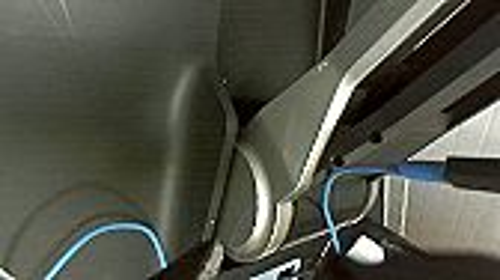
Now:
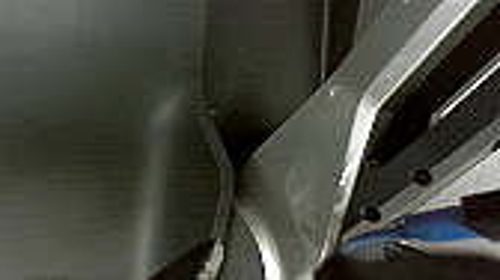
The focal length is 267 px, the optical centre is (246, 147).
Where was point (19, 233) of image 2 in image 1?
[87, 149]
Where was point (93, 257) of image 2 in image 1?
[132, 177]
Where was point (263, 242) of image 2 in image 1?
[256, 171]
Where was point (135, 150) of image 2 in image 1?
[165, 100]
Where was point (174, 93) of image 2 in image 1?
[195, 60]
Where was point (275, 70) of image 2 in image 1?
[276, 50]
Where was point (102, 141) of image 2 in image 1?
[143, 90]
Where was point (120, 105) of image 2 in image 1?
[157, 65]
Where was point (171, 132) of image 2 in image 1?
[192, 89]
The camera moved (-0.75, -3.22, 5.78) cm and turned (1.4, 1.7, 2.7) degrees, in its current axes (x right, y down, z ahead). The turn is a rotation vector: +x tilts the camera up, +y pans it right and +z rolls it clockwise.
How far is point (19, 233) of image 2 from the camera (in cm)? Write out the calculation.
Same point in image 1: (87, 149)
Lens distortion: small
Without the rotation = (87, 149) rotated by (-1.4, -1.7, -2.7) degrees = (76, 163)
Disparity in y = 163 − 233 = -70 px
Pixels from centre = 163 − 147 = 16 px
Depth = (focal length × move down − pixels from centre × move ahead) / disparity = (267 × (-3.22) − 16 × 5.78) / (-70) = (-859.74 − 92.48) / (-70) = -952.22 / (-70) = 13.6 cm
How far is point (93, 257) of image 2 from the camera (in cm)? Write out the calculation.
Same point in image 1: (132, 177)
Lens distortion: small
Without the rotation = (132, 177) rotated by (-1.4, -1.7, -2.7) degrees = (124, 190)
Disparity in y = 190 − 257 = -67 px
Pixels from centre = 190 − 147 = 43 px
Depth = (focal length × move down − pixels from centre × move ahead) / disparity = (267 × (-3.22) − 43 × 5.78) / (-67) = (-859.74 − 248.54) / (-67) = -1108.28 / (-67) = 16.5 cm
